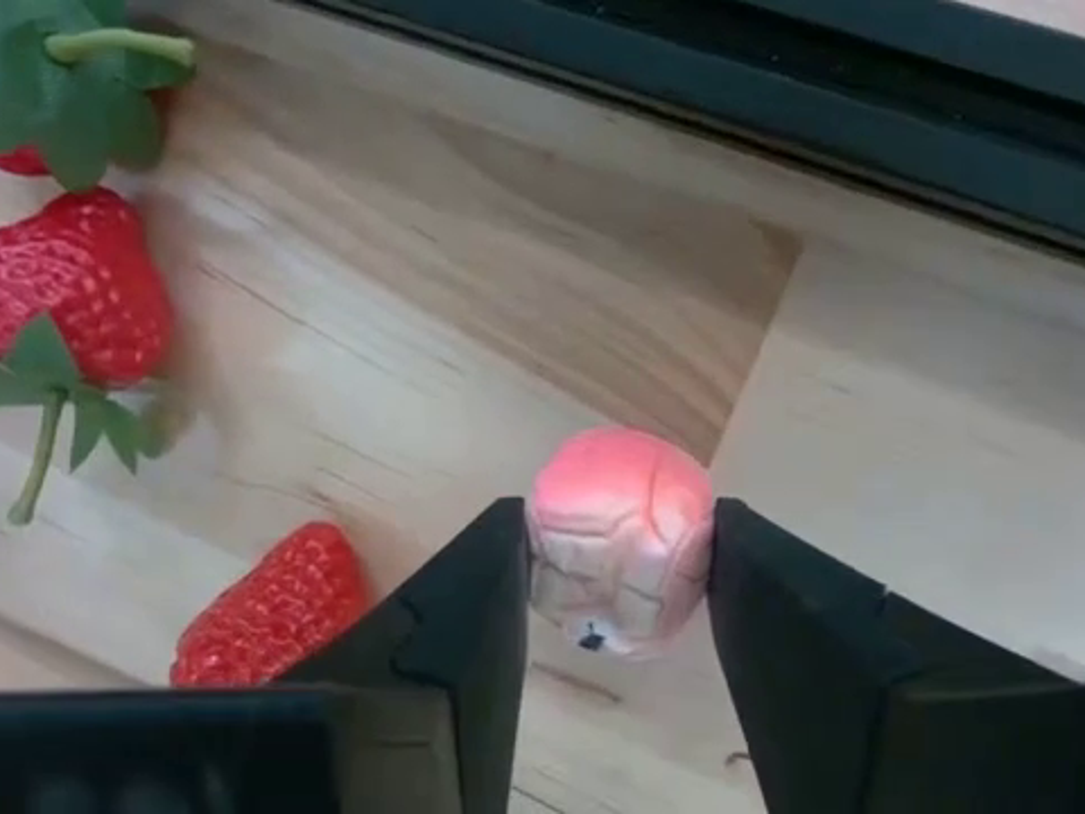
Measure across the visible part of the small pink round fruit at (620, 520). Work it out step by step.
Real span ≈ 3.1 cm
Opposite edges: (620, 426), (620, 654)
Span in pixels = 654 − 426 = 228 px
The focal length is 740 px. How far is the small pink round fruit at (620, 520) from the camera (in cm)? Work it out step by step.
Depth = focal length × real span ÷ span in pixels = 740 × 3.1 ÷ 228 = 10.1 cm
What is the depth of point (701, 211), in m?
0.112
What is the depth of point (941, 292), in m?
0.106
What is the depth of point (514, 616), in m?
0.082
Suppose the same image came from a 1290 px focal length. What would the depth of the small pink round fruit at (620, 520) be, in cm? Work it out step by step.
Depth = focal length × real span ÷ span in pixels = 1290 × 3.1 ÷ 228 = 17.5 cm
